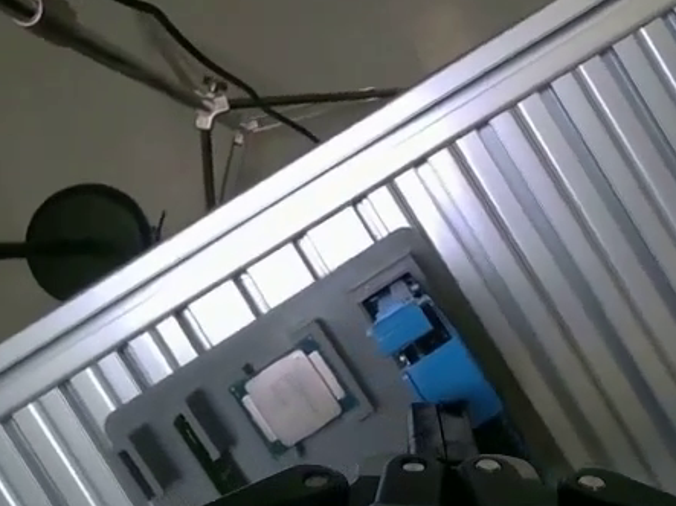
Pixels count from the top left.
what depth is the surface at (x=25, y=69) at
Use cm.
118.1 centimeters
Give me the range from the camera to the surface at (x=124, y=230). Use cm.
113.3 centimeters
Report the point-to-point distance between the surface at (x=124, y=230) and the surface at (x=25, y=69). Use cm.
37.4 centimeters
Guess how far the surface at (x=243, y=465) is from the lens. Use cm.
33.1 centimeters
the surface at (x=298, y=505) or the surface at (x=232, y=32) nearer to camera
The surface at (x=298, y=505)
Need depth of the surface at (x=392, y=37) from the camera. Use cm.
112.1 centimeters
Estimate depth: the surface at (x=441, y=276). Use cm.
32.6 centimeters
